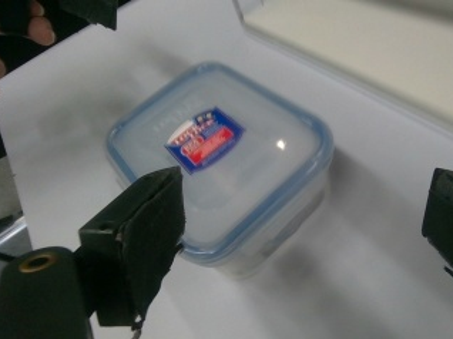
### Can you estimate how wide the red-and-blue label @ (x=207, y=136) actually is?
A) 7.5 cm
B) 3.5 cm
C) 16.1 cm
B

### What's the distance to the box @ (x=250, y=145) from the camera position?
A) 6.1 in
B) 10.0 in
A

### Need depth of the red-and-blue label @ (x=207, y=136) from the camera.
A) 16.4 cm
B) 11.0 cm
A

